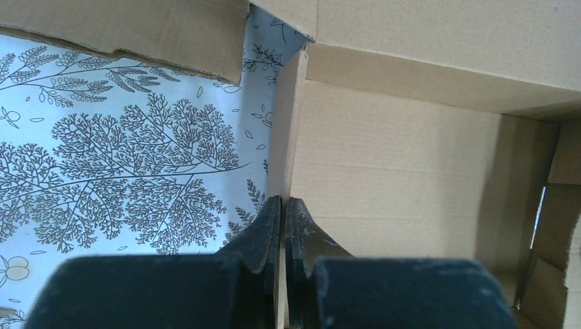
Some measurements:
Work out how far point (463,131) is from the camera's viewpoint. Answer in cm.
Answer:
Maybe 22.9 centimeters.
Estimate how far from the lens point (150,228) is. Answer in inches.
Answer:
7.6 inches or so.
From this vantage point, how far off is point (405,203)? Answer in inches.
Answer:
It's 8.9 inches away.
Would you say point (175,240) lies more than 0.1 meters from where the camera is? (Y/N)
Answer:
Y
